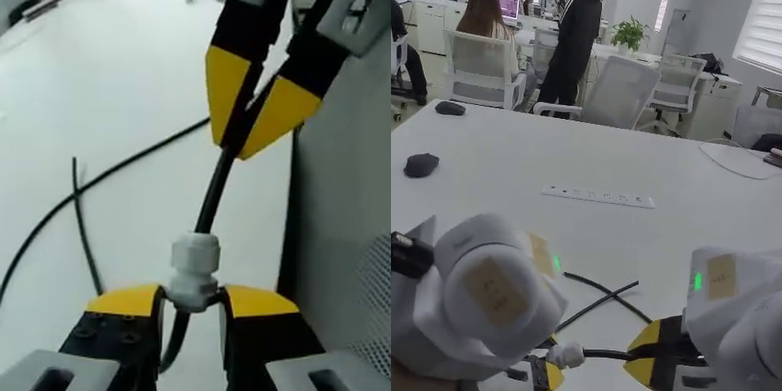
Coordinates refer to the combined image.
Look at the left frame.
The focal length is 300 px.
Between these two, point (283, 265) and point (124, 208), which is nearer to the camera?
point (283, 265)

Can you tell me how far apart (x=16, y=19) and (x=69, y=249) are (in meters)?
1.385

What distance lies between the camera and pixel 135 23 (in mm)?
649

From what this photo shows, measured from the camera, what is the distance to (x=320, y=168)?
29.3 centimetres

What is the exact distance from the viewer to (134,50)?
0.560m

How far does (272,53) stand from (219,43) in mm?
406

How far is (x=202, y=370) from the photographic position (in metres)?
0.232

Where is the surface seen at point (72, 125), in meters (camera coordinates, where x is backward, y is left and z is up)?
(-0.453, 0.200, 0.109)

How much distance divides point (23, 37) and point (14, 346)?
3.353ft

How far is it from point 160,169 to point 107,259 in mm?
126

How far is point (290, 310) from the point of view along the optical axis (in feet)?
0.286

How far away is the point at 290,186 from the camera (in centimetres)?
33.9

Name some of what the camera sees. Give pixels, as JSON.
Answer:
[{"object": "cable gland", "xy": [193, 267]}]

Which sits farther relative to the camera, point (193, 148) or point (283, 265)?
point (193, 148)

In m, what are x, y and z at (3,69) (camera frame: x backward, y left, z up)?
(-0.706, 0.577, 0.356)

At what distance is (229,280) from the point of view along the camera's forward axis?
0.898 ft

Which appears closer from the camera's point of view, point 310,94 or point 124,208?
point 310,94

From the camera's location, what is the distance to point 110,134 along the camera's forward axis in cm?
42.2
